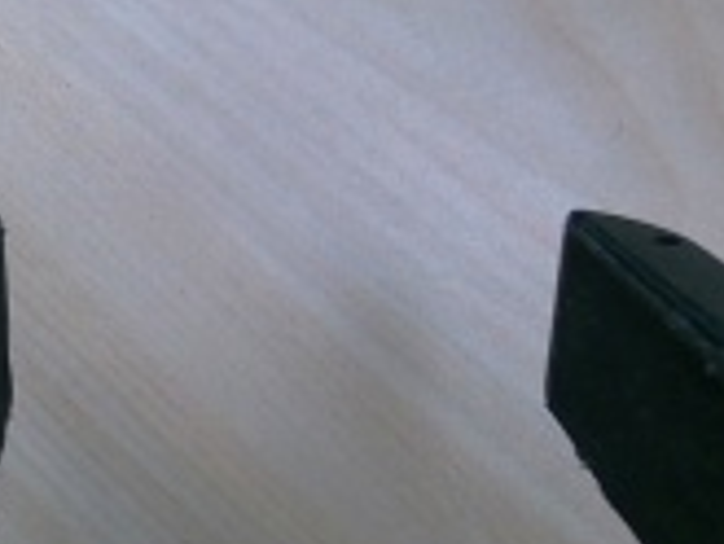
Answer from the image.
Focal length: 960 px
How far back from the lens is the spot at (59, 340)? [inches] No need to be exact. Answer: 6 inches
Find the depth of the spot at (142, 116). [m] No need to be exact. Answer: 0.15 meters
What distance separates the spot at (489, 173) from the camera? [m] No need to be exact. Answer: 0.16 meters
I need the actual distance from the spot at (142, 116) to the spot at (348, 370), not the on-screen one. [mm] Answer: 53 millimeters
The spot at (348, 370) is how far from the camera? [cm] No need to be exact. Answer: 16 centimeters
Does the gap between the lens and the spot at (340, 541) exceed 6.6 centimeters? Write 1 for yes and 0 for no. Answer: 1
